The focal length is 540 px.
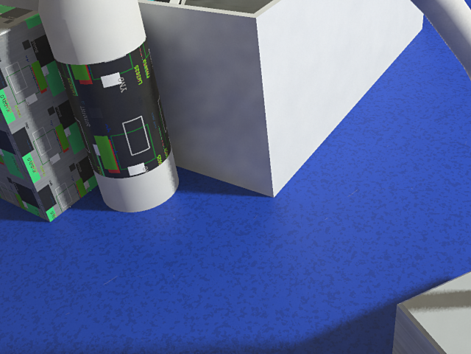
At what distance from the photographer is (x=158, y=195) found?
50.0 cm

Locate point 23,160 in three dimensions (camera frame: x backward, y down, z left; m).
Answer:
(-0.462, -0.014, 0.182)

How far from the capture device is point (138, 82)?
1.434 ft

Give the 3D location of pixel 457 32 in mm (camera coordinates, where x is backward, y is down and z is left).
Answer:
(-183, -49, -75)

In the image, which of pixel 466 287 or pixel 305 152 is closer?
pixel 466 287

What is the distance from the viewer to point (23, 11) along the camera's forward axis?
44.6 centimetres

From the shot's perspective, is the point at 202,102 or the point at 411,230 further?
the point at 202,102

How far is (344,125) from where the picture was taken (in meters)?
0.58

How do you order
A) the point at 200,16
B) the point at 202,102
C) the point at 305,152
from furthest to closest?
the point at 305,152 > the point at 202,102 > the point at 200,16

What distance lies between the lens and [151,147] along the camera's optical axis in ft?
1.55

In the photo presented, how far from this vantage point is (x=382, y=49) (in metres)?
0.63

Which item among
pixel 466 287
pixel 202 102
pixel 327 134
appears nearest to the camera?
pixel 466 287

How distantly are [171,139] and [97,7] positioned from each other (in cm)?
17.0

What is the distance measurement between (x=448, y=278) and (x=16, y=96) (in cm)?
36.6

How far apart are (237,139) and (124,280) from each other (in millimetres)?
154

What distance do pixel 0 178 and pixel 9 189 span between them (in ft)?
0.04

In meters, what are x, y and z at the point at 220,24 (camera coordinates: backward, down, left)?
(-0.415, -0.117, 0.012)

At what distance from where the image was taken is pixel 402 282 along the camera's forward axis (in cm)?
40.0

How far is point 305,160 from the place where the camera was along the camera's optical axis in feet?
1.74

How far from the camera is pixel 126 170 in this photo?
0.47 metres

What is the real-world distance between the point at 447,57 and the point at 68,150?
46.7cm

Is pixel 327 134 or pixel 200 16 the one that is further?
pixel 327 134

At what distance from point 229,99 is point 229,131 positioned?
3.3cm
